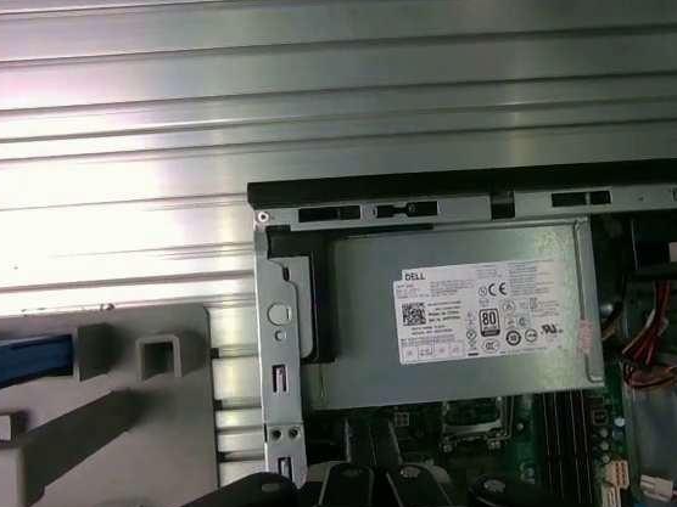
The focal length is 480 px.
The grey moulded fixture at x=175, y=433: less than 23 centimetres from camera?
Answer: no
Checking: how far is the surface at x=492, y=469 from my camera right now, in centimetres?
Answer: 34.9 centimetres
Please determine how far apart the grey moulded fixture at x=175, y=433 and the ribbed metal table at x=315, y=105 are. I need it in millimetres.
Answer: 277 millimetres
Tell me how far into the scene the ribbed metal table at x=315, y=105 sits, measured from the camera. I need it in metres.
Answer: 0.386 metres
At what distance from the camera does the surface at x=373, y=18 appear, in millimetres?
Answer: 391 millimetres
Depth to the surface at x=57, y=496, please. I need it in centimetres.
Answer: 35.4 centimetres
